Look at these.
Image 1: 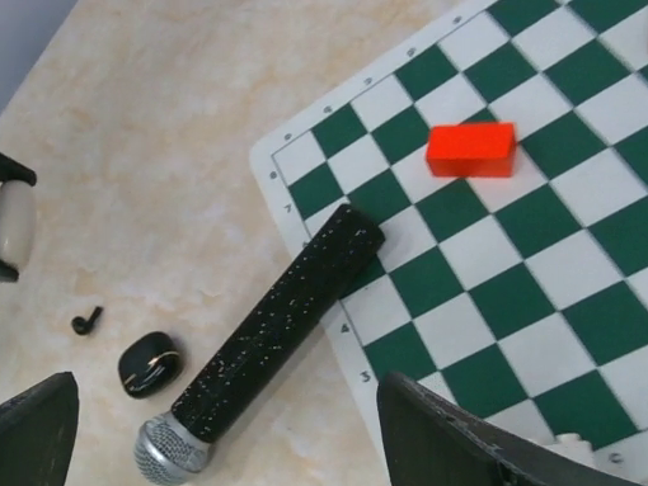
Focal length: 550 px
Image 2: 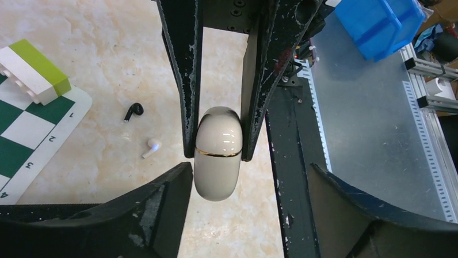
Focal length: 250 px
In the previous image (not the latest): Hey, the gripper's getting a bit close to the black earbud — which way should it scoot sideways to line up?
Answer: left
